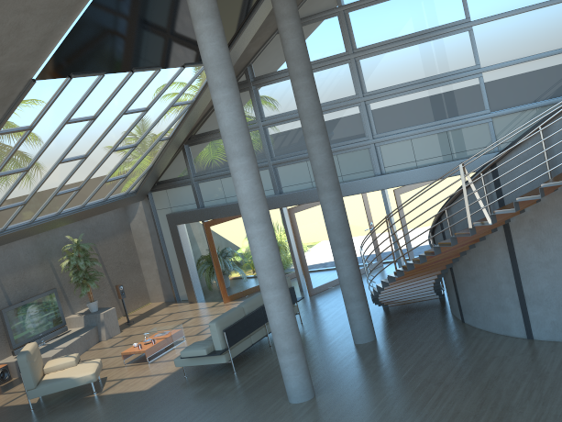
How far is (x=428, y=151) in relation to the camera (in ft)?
53.1

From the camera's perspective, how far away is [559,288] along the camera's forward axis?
35.1 feet

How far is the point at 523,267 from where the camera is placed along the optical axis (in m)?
11.1

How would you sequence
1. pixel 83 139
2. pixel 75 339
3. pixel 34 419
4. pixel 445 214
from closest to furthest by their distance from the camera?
pixel 445 214 < pixel 34 419 < pixel 83 139 < pixel 75 339

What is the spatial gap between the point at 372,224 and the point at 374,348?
6.35 meters

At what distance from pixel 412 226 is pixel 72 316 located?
821 centimetres

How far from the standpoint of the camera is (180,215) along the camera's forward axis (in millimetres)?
19727

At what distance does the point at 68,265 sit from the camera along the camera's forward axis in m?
18.6

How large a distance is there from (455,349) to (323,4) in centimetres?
806

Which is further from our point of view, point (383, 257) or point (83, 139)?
point (383, 257)

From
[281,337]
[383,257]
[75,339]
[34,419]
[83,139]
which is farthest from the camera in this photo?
[383,257]

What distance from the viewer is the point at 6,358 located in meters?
17.5

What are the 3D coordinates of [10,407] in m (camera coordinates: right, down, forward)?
(-4.82, 3.52, 14.80)

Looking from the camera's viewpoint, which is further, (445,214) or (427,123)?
(427,123)

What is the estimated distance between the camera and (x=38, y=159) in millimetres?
14660

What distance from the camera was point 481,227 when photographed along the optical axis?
10117 mm

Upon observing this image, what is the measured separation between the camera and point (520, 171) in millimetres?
10708

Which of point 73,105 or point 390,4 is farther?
point 390,4

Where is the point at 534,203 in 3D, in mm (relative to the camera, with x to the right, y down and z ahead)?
(3289, -101, 10365)

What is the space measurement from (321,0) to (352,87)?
73.7 inches

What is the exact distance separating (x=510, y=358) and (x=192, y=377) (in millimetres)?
5500

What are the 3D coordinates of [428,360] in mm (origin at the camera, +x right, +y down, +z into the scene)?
(2120, 2139, 11559)

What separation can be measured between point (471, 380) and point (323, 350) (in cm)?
347
